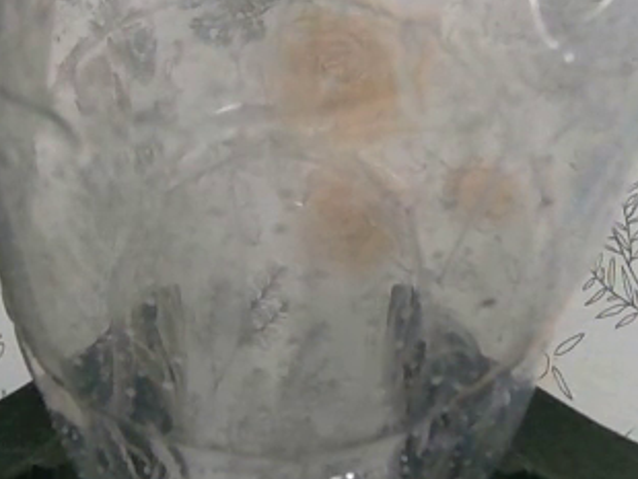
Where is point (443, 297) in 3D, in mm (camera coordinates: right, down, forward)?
(35, 16, 229)

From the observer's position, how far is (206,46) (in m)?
0.236

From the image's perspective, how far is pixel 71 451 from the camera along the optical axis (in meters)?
0.080

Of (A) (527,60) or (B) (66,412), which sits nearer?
(B) (66,412)

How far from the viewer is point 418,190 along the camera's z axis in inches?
9.04

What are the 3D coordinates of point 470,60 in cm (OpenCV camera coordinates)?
(4.3, -5.1, 23.0)

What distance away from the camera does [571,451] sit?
0.255 feet

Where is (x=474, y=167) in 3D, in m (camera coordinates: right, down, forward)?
(0.044, -0.020, 0.229)

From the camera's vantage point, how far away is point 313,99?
9.15 inches

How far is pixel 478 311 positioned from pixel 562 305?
23mm

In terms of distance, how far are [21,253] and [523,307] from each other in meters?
0.145

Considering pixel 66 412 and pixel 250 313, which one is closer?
pixel 66 412

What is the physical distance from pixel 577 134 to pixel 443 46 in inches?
1.79

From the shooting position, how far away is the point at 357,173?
0.230 meters

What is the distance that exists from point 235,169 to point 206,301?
0.039m

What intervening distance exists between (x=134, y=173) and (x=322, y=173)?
5.5 cm

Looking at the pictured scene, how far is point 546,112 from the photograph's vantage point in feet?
0.754

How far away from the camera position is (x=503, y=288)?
0.751ft

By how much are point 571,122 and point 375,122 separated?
2.18 inches

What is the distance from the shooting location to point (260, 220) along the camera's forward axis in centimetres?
23.1
